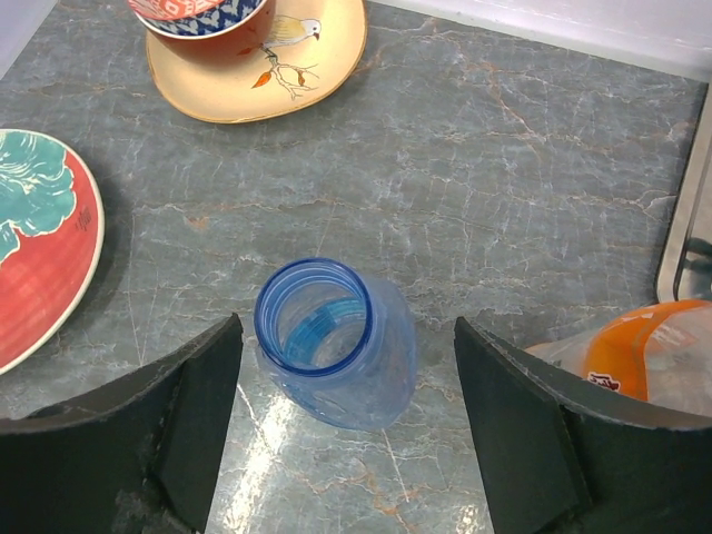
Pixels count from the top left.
Guess how far the point at <476, 421> is from the lens.
(A) 8.2 inches
(B) 4.9 inches

B

i need the depth for the point at <32, 363>
(A) 6.9 inches
(B) 13.0 inches
(C) 24.6 inches
(D) 46.6 inches

B

What's the camera's distance to the point at <260, 269>?
(A) 6.3 inches
(B) 28.6 inches
(C) 2.9 inches
(D) 13.4 inches

D

What's the range from the camera to the point at <101, 259>?
(A) 23.6 inches
(B) 13.9 inches

B

